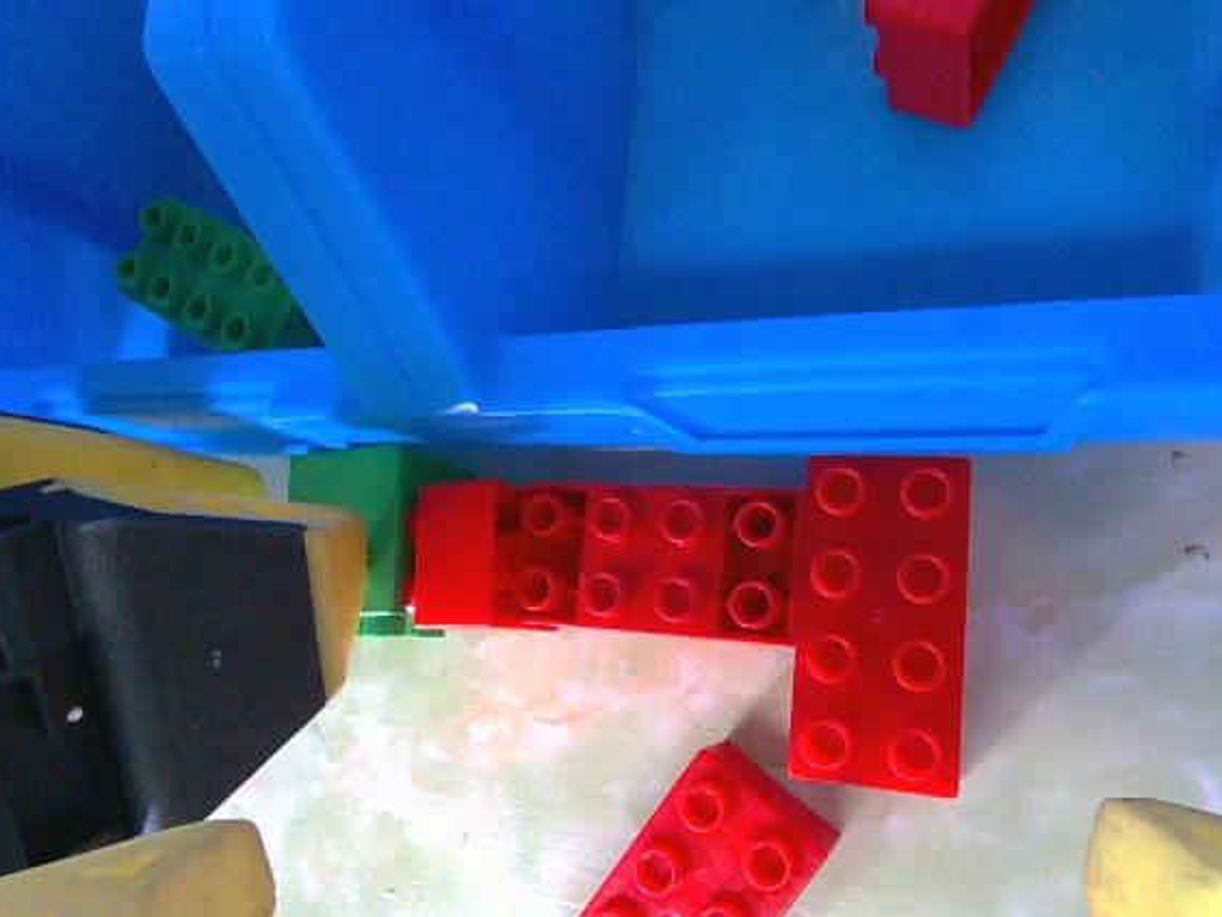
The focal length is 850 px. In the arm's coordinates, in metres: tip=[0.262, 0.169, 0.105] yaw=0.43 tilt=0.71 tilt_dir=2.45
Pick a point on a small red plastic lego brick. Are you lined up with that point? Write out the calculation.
Small red plastic lego brick: at (729, 850)
Going straight down, the gripper lands at: (812, 780)
Error right in the picture ≈ -0.017 m
Error up in the picture ≈ -0.013 m
Picture right, in the arm's axes = (cos(yaw), sin(yaw)) = (cos(0.43), sin(0.43)) = (0.909, 0.417)
Picture up, in the arm's axes = (-sin(yaw), cos(yaw)) = (-0.417, 0.909)
Move = error right × picture right + error up × picture up = -0.017 × (0.909, 0.417) + (-0.013) × (-0.417, 0.909) = (-0.010, -0.019) m
Target = tip + move = (0.262, 0.169) + (-0.010, -0.019) = (0.252, 0.150) m
Distance to move = √((-0.010)² + (-0.019)²) = 0.021 m
Lined up (within 0.02 m)? 0.021 ≥ 0.02, so no
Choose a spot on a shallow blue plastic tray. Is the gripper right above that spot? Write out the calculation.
Shallow blue plastic tray: at (555, 222)
Going straight down, the gripper lands at: (812, 780)
Error right in the picture ≈ -0.044 m
Error up in the picture ≈ 0.116 m
Picture right, in the arm's axes = (cos(yaw), sin(yaw)) = (cos(0.43), sin(0.43)) = (0.909, 0.417)
Picture up, in the arm's axes = (-sin(yaw), cos(yaw)) = (-0.417, 0.909)
Move = error right × picture right + error up × picture up = -0.044 × (0.909, 0.417) + 0.116 × (-0.417, 0.909) = (-0.088, 0.087) m
Target = tip + move = (0.262, 0.169) + (-0.088, 0.087) = (0.174, 0.256) m
Distance to move = √((-0.088)² + 0.087²) = 0.124 m
Lined up (within 0.02 m)? 0.124 ≥ 0.02, so no
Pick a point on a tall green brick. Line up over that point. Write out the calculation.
Tall green brick: at (378, 482)
Going straight down, the gripper lands at: (812, 780)
Error right in the picture ≈ -0.090 m
Error up in the picture ≈ 0.065 m
Picture right, in the arm's axes = (cos(yaw), sin(yaw)) = (cos(0.43), sin(0.43)) = (0.909, 0.417)
Picture up, in the arm's axes = (-sin(yaw), cos(yaw)) = (-0.417, 0.909)
Move = error right × picture right + error up × picture up = -0.090 × (0.909, 0.417) + 0.065 × (-0.417, 0.909) = (-0.109, 0.022) m
Target = tip + move = (0.262, 0.169) + (-0.109, 0.022) = (0.153, 0.191) m
Distance to move = √((-0.109)² + 0.022²) = 0.111 m
Lined up before moving (within 0.02 m)? 0.111 ≥ 0.02, so no
